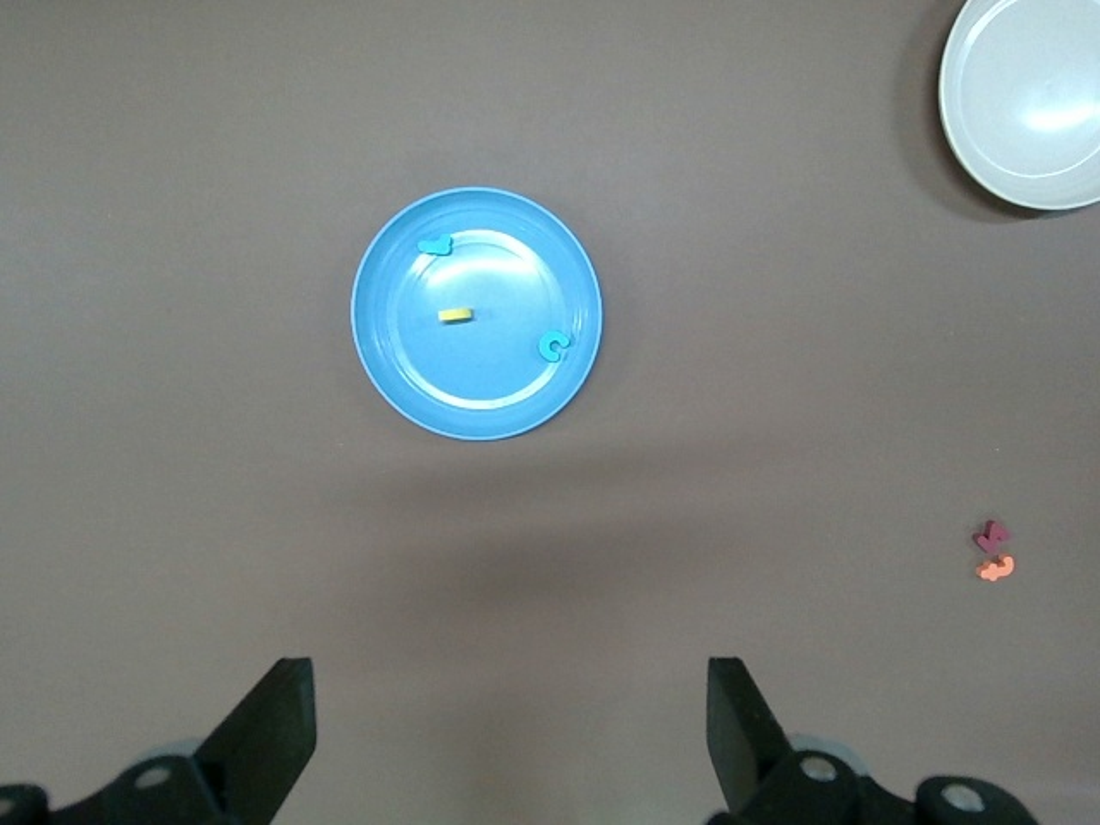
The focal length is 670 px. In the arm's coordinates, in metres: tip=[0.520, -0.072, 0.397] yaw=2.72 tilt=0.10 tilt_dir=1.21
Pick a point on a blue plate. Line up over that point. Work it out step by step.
Blue plate: at (475, 293)
Where the gripper would land: (539, 405)
Error right in the picture: about -0.051 m
Error up in the picture: about 0.091 m
Picture right, in the arm's axes = (cos(yaw), sin(yaw)) = (cos(2.72), sin(2.72)) = (-0.912, 0.409)
Picture up, in the arm's axes = (-sin(yaw), cos(yaw)) = (-0.409, -0.912)
Move = error right * picture right + error up * picture up = -0.051 * (-0.912, 0.409) + 0.091 * (-0.409, -0.912) = (0.009, -0.104) m
Target = tip + move = (0.520, -0.072) + (0.009, -0.104) = (0.529, -0.176) m
Distance to move = sqrt(0.009^2 + (-0.104)^2) = 0.104 m
Lined up to begin with (within 0.02 m)? 0.104 >= 0.02, so no
